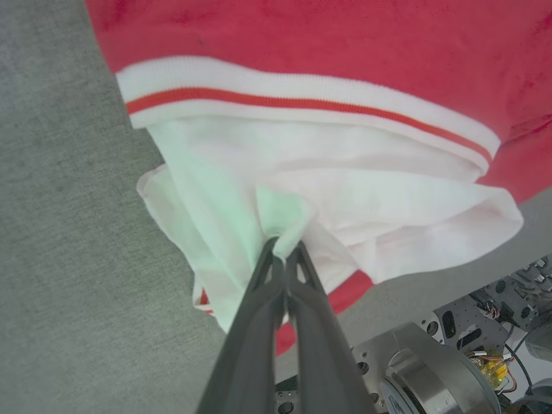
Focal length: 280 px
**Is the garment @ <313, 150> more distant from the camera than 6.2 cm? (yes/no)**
Yes

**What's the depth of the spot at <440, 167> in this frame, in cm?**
15.3 cm.

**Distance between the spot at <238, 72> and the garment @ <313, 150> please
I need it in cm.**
Close to 4.8 cm.

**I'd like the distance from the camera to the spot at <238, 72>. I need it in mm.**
It's about 116 mm away.

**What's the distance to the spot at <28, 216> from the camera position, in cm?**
13.2 cm.

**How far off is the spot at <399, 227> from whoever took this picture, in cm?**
The spot at <399, 227> sits about 15.4 cm away.

